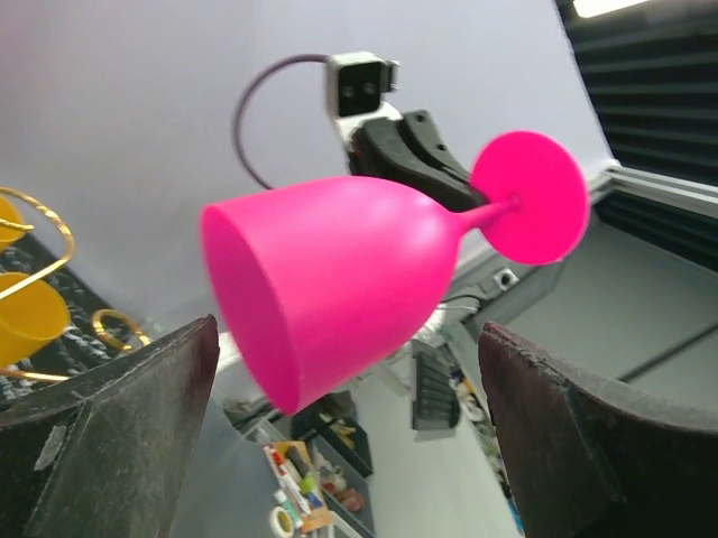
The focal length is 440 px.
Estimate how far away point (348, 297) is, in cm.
14.0
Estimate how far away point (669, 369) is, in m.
2.62
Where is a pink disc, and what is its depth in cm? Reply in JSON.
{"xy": [524, 167], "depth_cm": 22.8}
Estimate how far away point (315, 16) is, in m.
0.69
